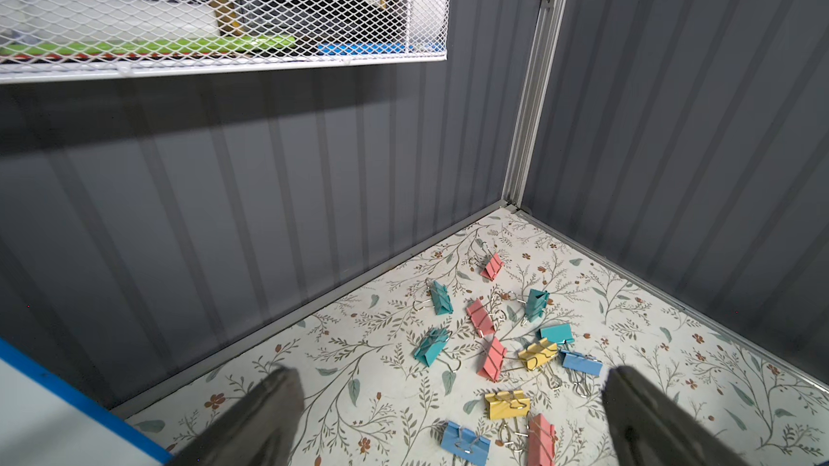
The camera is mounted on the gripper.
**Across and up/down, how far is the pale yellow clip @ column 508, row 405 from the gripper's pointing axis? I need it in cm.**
7.1 centimetres right; 28.9 centimetres down

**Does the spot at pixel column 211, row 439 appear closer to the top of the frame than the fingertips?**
no

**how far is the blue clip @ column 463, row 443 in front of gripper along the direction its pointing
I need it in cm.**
approx. 13.8 centimetres

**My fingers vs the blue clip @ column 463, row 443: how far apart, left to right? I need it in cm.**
1.6 centimetres right

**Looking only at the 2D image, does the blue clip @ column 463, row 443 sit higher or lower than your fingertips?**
lower

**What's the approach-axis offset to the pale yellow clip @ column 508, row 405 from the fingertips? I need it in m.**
approx. 0.177 metres

